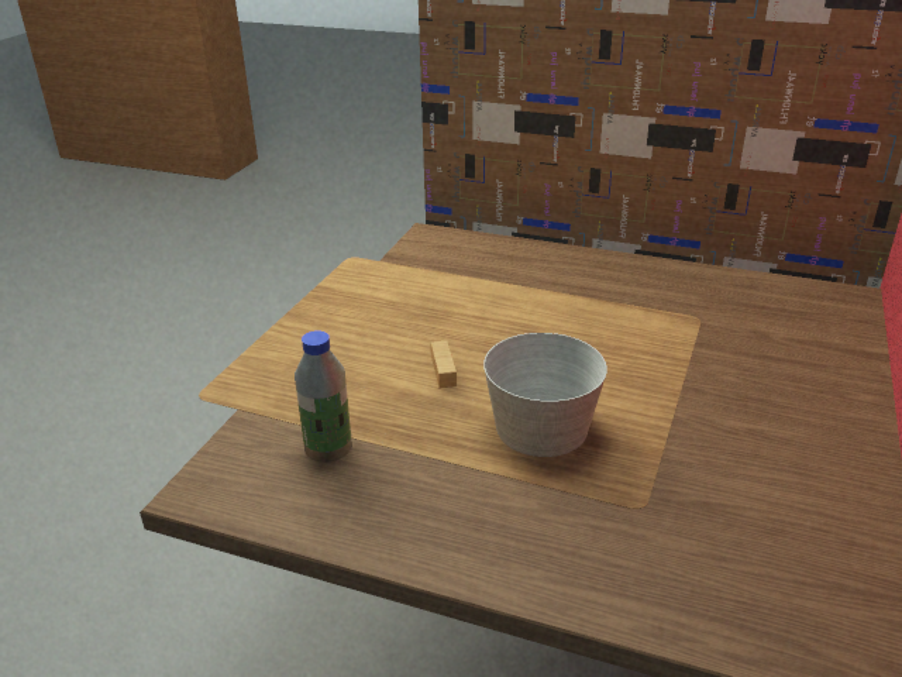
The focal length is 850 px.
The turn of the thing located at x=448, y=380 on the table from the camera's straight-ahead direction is 9°.
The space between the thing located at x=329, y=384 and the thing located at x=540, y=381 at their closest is 16.0 cm.
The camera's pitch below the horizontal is 32°.
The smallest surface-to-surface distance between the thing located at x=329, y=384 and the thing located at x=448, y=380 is 14.6 cm.
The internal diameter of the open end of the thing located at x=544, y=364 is 14.0 cm.
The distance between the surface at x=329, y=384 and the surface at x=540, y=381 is 28.3 cm.
